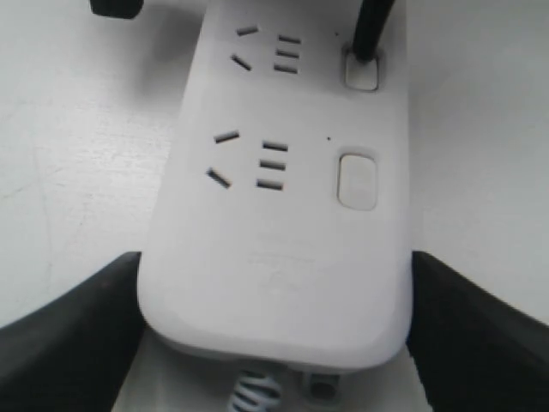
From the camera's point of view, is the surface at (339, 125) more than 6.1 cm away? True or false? true
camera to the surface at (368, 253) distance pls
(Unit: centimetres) 11.2 cm, roughly.
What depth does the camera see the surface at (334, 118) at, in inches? Looks like 5.1 in.
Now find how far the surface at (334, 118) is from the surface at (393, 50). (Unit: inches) I'd say 1.5 in.
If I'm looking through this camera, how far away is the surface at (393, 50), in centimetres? I'd estimate 14.5 cm.
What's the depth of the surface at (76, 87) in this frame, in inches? Its depth is about 6.3 in.
